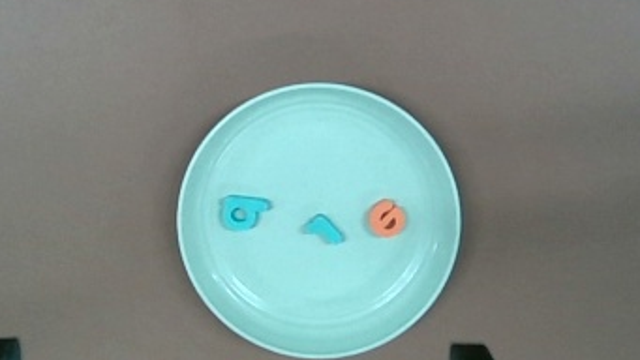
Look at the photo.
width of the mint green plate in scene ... 0.20 m
